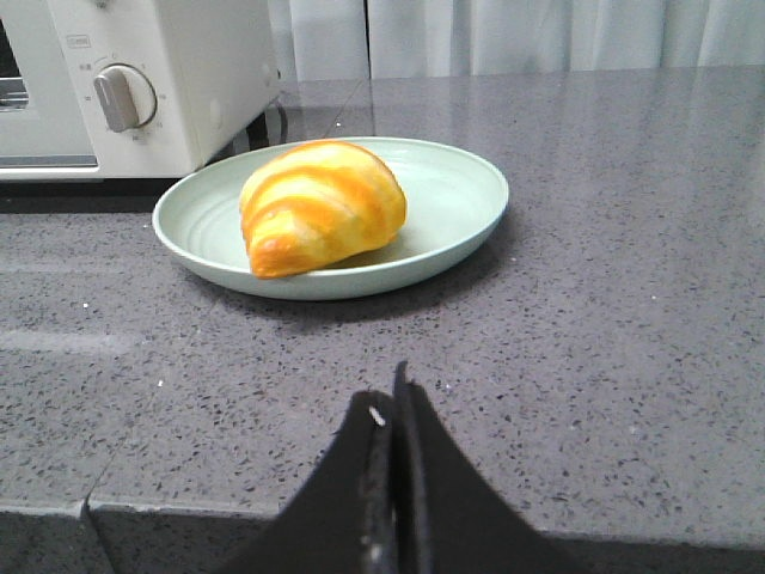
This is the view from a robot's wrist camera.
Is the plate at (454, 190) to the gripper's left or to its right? right
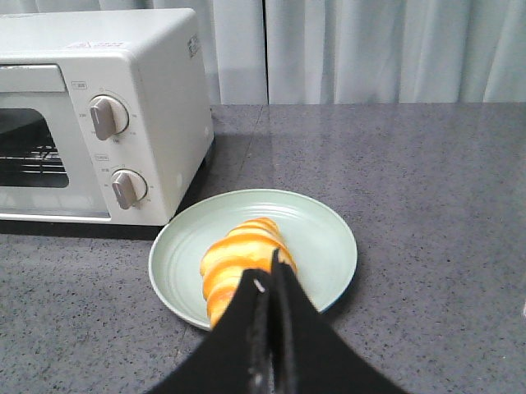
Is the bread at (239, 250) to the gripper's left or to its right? left
